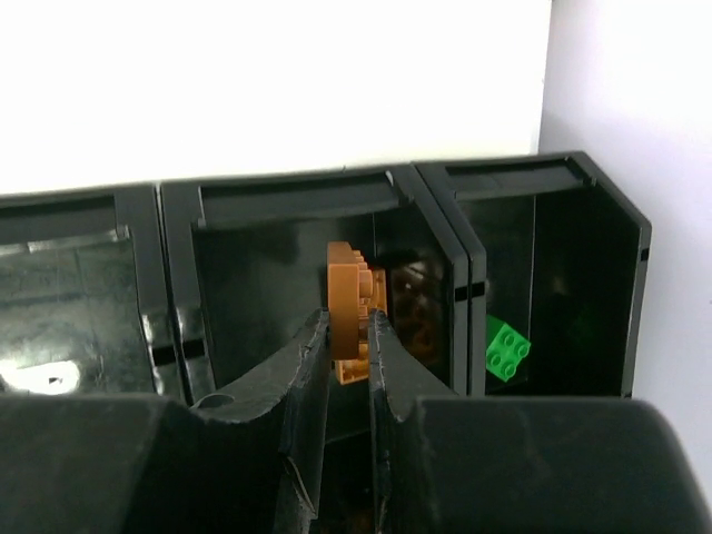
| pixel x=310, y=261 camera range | 24.7 centimeters. |
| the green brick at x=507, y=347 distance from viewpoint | 29.6 centimeters. |
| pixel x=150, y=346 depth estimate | 14.8 centimeters. |
